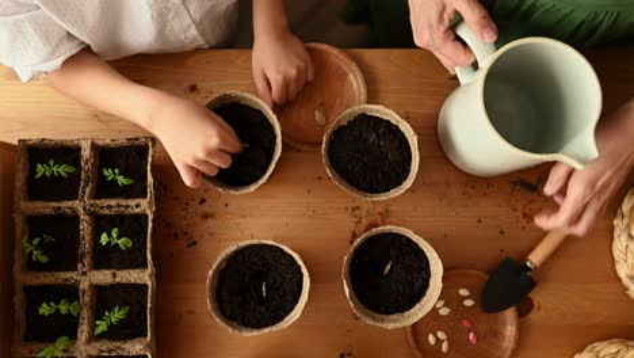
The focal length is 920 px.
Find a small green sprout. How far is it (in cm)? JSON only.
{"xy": [53, 170], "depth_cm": 84.7}
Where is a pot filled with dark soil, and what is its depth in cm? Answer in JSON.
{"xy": [258, 288], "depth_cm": 83.1}
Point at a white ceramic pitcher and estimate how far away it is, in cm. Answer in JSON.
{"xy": [520, 107], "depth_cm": 81.5}
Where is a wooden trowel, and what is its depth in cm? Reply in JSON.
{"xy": [518, 275], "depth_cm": 83.2}
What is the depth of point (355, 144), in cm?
84.2
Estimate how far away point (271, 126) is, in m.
0.84
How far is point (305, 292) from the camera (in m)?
0.82
